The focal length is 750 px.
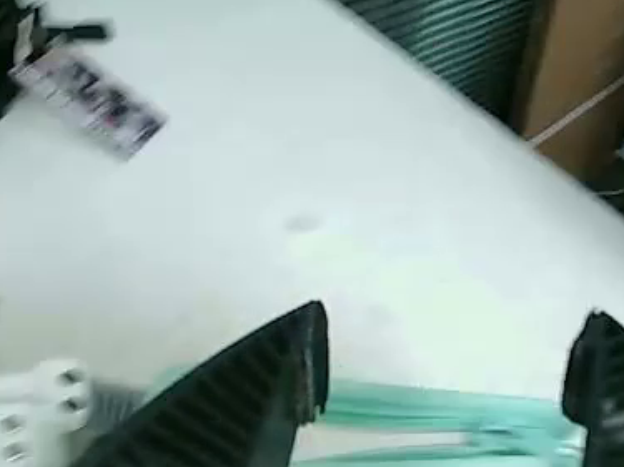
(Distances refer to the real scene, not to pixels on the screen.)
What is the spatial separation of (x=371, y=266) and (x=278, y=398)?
0.414 m

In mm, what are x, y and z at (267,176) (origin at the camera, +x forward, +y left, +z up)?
(575, 34, 43)

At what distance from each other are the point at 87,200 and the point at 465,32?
37.05 inches

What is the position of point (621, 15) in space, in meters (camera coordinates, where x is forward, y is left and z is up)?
(1.407, -0.600, 0.423)

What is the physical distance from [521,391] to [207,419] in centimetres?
39.5

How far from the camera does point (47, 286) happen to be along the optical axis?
48.2cm

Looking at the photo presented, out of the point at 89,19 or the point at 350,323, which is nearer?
the point at 350,323

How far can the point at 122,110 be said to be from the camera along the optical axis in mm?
583

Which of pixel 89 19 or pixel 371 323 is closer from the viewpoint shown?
pixel 371 323

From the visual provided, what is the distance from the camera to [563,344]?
49.3 centimetres

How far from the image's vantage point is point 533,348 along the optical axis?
0.488 metres

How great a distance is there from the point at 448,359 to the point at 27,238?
284mm

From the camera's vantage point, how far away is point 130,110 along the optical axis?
1.926 ft

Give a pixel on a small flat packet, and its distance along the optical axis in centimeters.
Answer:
(87, 105), 57.1 centimeters

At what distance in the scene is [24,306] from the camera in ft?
1.541

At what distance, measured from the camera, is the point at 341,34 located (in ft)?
2.385

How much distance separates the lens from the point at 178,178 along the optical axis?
562 millimetres
